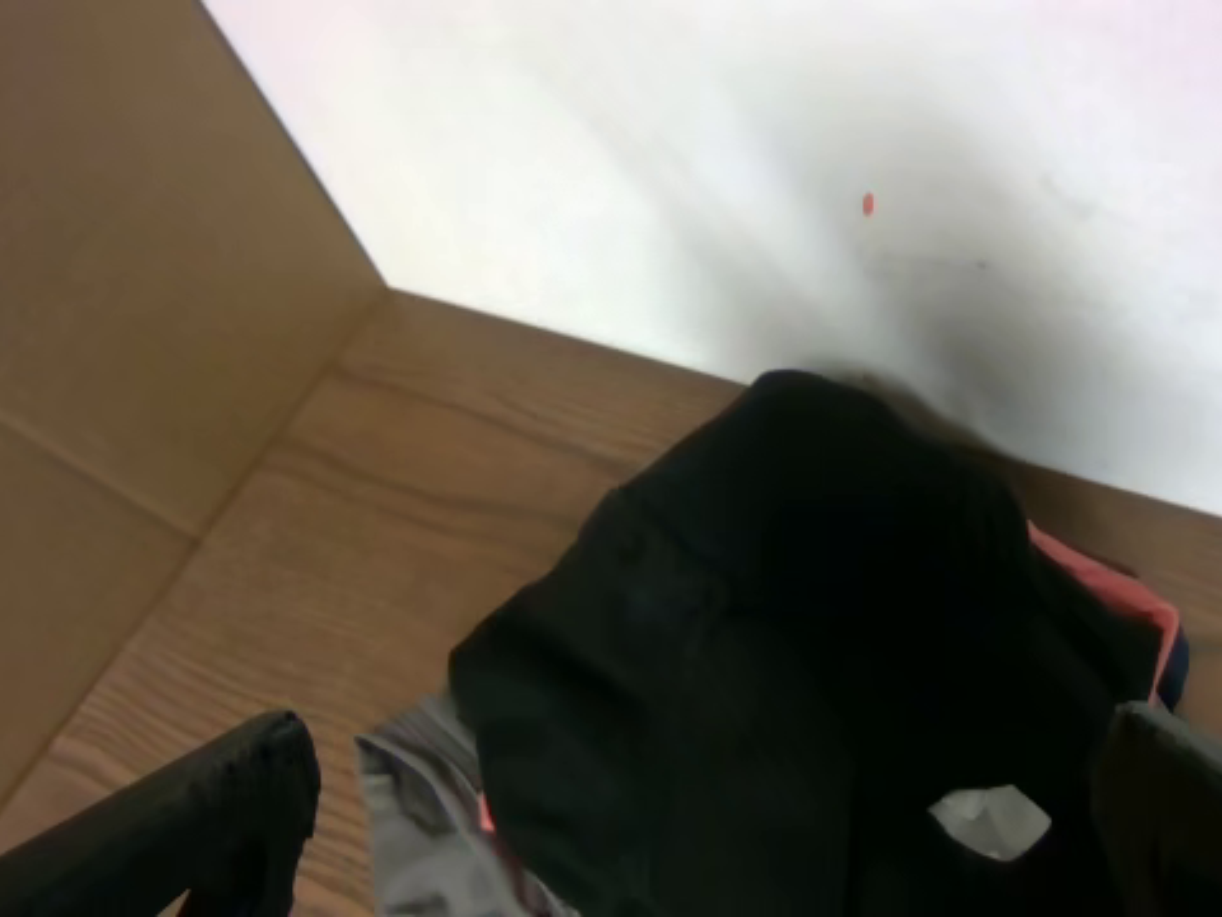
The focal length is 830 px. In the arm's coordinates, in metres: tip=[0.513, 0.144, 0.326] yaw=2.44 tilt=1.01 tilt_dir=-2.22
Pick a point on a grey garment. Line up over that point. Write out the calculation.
Grey garment: at (441, 869)
Going straight down, the gripper lands at: (751, 883)
Offset right in the picture ≈ -0.118 m
Offset up in the picture ≈ 0.009 m
Picture right, in the arm's axes = (cos(yaw), sin(yaw)) = (cos(2.44), sin(2.44)) = (-0.764, 0.645)
Picture up, in the arm's axes = (-sin(yaw), cos(yaw)) = (-0.645, -0.764)
Move = offset right · picture right + offset up · picture up = -0.118 · (-0.764, 0.645) + 0.009 · (-0.645, -0.764) = (0.084, -0.083) m
New position = tip + move = (0.513, 0.144) + (0.084, -0.083) = (0.597, 0.061) m
Length of the move = √(0.084² + (-0.083)²) = 0.118 m
Lined up to begin with (within 0.02 m)? 0.118 ≥ 0.02, so no
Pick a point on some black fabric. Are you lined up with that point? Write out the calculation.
Black fabric: at (805, 650)
Going straight down, the gripper lands at: (751, 883)
Offset right in the picture ≈ 0.020 m
Offset up in the picture ≈ 0.073 m
Picture right, in the arm's axes = (cos(yaw), sin(yaw)) = (cos(2.44), sin(2.44)) = (-0.764, 0.645)
Picture up, in the arm's axes = (-sin(yaw), cos(yaw)) = (-0.645, -0.764)
Move = offset right · picture right + offset up · picture up = 0.020 · (-0.764, 0.645) + 0.073 · (-0.645, -0.764) = (-0.062, -0.043) m
New position = tip + move = (0.513, 0.144) + (-0.062, -0.043) = (0.451, 0.101) m
Length of the move = √((-0.062)² + (-0.043)²) = 0.075 m
Lined up (within 0.02 m)? 0.075 ≥ 0.02, so no
